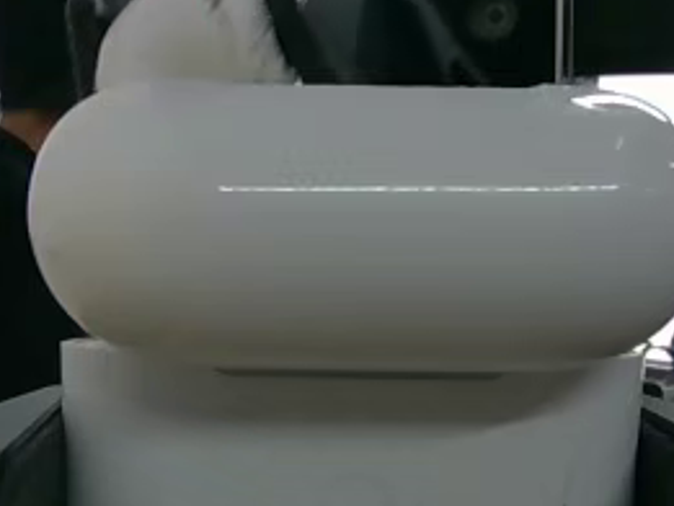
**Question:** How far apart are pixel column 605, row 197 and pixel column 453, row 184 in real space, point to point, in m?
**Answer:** ~0.01 metres

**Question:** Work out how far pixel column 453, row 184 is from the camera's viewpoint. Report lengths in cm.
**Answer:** ~8 centimetres

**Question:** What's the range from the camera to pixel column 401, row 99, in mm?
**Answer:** ~80 millimetres

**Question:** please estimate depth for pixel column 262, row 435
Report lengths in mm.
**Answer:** ~83 millimetres

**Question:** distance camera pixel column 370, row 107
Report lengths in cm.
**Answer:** ~8 centimetres

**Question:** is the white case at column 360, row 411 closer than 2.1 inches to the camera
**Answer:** nope

